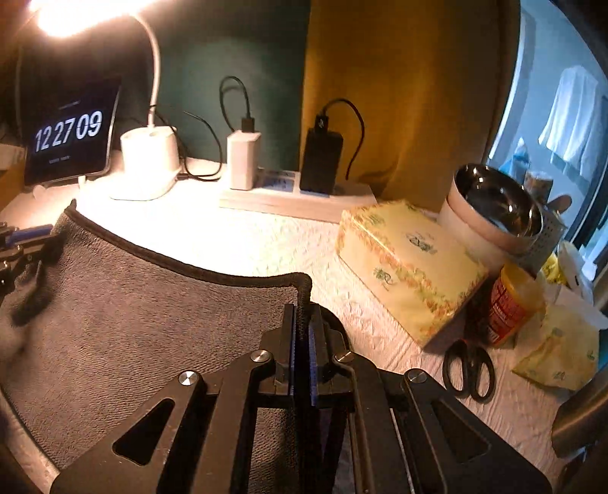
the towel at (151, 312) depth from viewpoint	0.137 m.
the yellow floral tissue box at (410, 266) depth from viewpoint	0.151 m.
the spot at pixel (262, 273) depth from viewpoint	0.194 m.
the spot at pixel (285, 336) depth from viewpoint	0.090 m.
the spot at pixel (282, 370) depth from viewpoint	0.071 m.
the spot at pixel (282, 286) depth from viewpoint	0.171 m.
